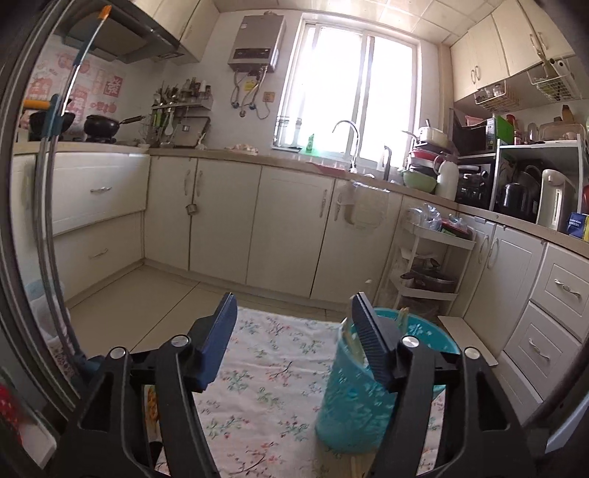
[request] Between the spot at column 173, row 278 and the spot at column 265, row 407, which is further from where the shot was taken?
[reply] spot at column 173, row 278
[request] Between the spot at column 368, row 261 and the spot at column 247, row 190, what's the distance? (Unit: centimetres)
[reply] 73.0
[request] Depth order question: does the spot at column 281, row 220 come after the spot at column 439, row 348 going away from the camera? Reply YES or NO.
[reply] YES
